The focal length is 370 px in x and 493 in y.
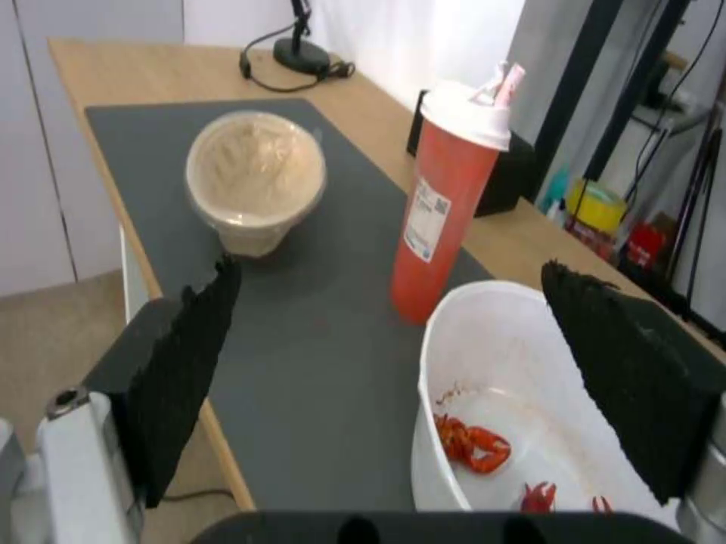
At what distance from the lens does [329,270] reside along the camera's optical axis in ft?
1.475

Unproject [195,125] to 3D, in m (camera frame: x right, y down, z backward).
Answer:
(-0.277, -0.180, -0.596)

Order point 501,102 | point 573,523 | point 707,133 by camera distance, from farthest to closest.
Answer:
point 707,133
point 501,102
point 573,523

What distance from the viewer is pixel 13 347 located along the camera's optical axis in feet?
3.483

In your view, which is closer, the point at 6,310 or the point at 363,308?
the point at 363,308

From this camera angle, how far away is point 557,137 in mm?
824

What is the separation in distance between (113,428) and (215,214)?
0.308 meters

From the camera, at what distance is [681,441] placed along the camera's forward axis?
0.076 m

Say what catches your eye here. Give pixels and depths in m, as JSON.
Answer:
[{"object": "beige bowl", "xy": [254, 174], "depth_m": 0.489}, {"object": "white lid", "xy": [463, 115], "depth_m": 0.319}]

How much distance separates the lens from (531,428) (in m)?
0.359

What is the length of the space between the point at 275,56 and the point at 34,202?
85.0cm

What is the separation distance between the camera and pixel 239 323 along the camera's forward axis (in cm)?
36.5

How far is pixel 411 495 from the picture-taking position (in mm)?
300

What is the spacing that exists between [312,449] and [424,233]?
0.620ft

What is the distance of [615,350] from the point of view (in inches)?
3.60

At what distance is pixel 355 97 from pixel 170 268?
0.612 meters

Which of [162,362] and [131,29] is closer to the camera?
[162,362]

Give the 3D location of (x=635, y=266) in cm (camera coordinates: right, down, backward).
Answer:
(151.3, -2.2, -202.3)
